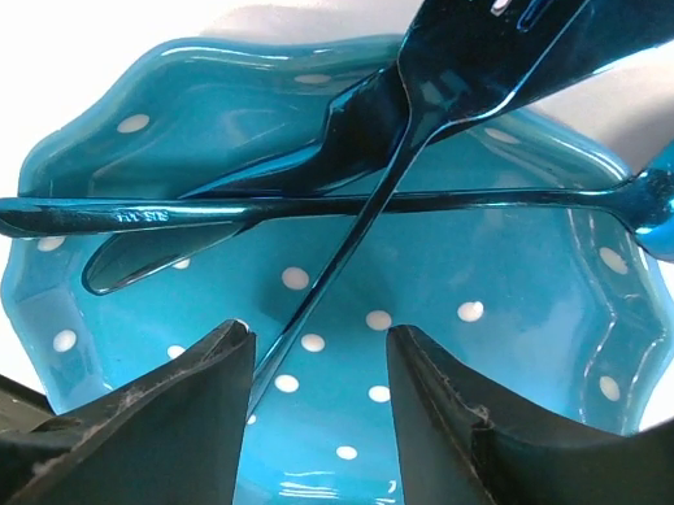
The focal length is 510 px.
More than 6.7 centimetres between the camera and point <240, 149>?
Yes

i need the depth for point <257, 175>
Tell me briefly.
About 12.4 centimetres.

For this image, determine the depth of point <199, 40>. Tell me briefly.
Maybe 11.0 centimetres.

Which sits closer to the camera, point <279, 345> or point <16, 406>, in this frame? Tell me briefly.
Point <279, 345> is closer.

Work out how far point <233, 356> is from the camera's viewpoint. Tell me briefly.
Roughly 12.0 centimetres.

Estimate the camera's range to point <175, 0>. Tell me briefly.
12.4 centimetres from the camera.

